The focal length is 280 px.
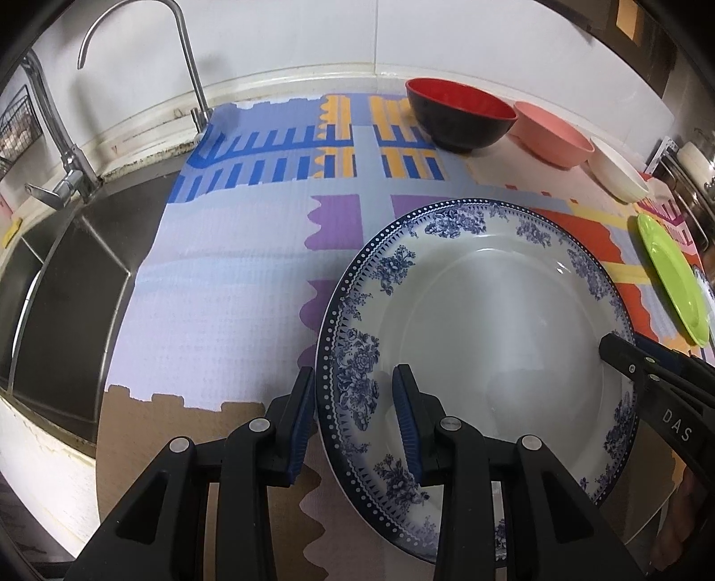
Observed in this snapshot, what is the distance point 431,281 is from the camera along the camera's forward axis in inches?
5.75

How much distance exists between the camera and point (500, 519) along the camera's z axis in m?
0.08

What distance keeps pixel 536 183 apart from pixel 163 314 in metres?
0.37

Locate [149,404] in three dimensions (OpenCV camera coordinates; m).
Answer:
(-0.125, 0.061, 0.124)

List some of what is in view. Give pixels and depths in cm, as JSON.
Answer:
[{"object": "blue-patterned plate", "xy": [490, 313], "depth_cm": 14.3}]

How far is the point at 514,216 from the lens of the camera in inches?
6.11

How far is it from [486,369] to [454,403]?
0.03m

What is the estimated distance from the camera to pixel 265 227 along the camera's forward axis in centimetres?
18.9

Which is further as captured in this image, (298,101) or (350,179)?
(298,101)

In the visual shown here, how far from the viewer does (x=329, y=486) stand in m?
0.11

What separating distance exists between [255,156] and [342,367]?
23.7 cm

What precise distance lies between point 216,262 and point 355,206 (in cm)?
11.0

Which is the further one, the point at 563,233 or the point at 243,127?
the point at 243,127

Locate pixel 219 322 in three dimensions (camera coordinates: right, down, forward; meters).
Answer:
(-0.081, 0.011, 0.152)

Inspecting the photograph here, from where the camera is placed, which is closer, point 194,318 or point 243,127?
point 194,318

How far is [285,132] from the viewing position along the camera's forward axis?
26.7 cm

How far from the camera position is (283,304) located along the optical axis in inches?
6.20

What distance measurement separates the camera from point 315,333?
14.8 cm
